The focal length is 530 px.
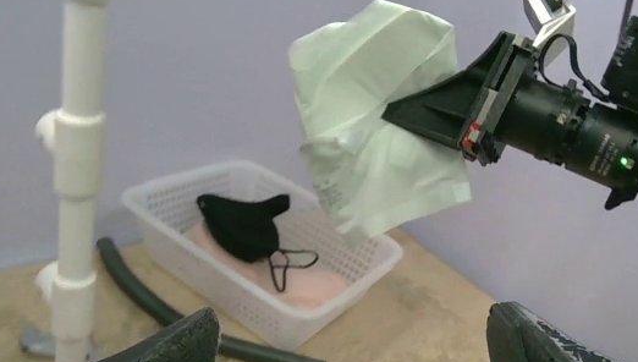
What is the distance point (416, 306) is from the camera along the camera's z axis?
0.839 meters

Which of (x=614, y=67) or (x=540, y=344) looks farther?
(x=614, y=67)

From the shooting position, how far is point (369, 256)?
0.811 metres

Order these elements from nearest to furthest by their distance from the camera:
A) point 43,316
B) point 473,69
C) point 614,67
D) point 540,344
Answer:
point 540,344 < point 614,67 < point 473,69 < point 43,316

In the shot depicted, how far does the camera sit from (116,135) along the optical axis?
2.531ft

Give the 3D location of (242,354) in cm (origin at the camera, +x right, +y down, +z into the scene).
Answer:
(-9.3, 21.5, 65.2)

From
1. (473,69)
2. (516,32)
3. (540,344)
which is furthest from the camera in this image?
(516,32)

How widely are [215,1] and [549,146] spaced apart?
21.48 inches

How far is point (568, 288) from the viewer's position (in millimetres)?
829

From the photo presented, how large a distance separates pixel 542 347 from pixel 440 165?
1.095ft

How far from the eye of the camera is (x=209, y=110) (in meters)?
0.845

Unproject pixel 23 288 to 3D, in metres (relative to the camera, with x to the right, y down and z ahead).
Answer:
(-0.369, 0.137, 0.704)

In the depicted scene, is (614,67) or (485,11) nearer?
(614,67)

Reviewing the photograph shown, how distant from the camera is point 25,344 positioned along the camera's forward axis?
60.7cm

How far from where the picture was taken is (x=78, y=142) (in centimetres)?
41.7

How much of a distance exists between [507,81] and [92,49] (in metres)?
0.299

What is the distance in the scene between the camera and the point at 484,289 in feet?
3.122

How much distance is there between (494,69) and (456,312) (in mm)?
552

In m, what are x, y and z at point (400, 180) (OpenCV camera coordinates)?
(0.069, 0.000, 0.438)

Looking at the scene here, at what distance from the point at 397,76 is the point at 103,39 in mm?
217

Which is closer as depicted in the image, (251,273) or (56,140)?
(56,140)

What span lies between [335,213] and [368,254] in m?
0.378

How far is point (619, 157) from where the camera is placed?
35.5 cm
